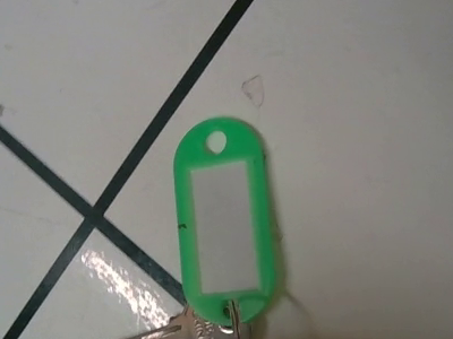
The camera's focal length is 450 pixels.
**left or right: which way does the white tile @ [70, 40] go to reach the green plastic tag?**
right

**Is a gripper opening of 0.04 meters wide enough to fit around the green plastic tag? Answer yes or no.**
Yes

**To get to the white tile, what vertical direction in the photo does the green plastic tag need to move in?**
up

